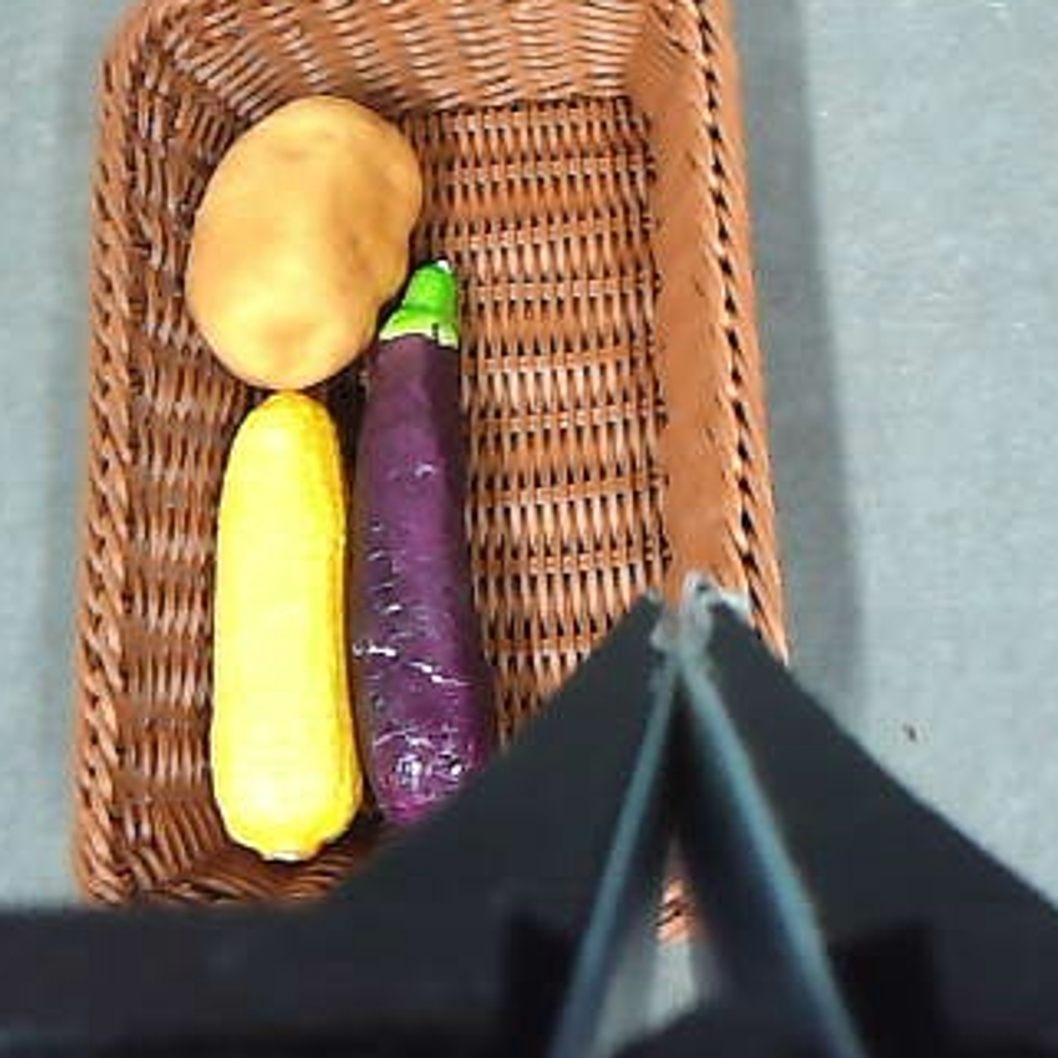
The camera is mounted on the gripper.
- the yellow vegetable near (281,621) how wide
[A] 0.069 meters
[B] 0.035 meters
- B
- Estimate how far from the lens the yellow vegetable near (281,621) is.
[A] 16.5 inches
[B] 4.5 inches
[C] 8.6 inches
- A
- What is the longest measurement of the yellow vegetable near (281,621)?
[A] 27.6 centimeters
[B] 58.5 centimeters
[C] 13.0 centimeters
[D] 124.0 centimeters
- C
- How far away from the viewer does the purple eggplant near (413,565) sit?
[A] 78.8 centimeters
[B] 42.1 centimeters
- B
